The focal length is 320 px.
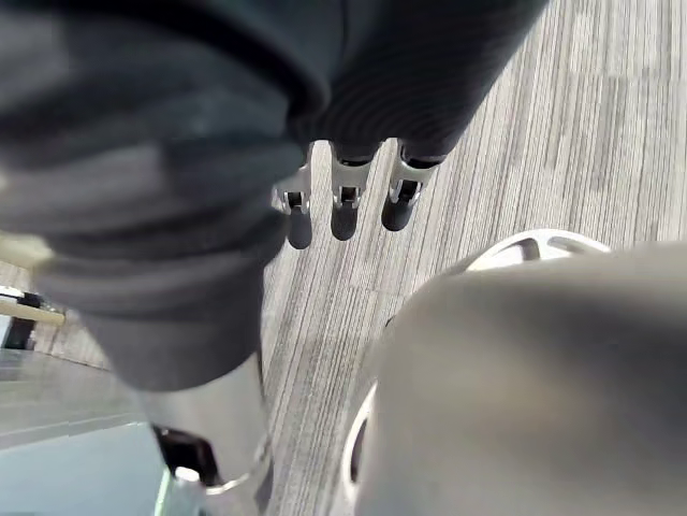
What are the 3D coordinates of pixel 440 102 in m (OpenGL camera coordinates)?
(0.025, 0.039, -0.074)

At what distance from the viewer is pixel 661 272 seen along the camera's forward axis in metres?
0.144

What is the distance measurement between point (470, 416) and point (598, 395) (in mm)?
56

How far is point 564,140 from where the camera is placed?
58.7 centimetres

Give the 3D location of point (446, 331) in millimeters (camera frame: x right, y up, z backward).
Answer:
(53, -28, -152)

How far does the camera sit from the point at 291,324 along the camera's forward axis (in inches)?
24.85

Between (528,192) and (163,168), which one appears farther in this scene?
(528,192)

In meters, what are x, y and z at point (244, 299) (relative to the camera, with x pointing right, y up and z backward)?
(-0.017, -0.005, -0.063)

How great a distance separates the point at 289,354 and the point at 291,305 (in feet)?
0.305

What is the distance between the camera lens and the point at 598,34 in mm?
607

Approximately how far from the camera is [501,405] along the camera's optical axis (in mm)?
140

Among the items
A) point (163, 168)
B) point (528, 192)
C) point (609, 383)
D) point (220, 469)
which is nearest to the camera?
point (163, 168)

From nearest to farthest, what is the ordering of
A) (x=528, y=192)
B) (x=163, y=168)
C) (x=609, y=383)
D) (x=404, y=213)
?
(x=163, y=168), (x=609, y=383), (x=404, y=213), (x=528, y=192)

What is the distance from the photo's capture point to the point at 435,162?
0.394 feet

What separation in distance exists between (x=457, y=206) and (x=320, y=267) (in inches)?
11.26

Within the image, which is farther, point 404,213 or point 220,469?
point 404,213

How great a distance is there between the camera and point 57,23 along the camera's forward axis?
35 mm

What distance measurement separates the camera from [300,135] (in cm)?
6.3

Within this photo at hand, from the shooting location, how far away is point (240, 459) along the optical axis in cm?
7.6

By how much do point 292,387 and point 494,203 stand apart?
508 millimetres

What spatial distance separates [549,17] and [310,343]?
80.6 centimetres

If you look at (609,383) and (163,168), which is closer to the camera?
(163,168)

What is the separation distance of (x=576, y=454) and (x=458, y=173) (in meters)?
0.588
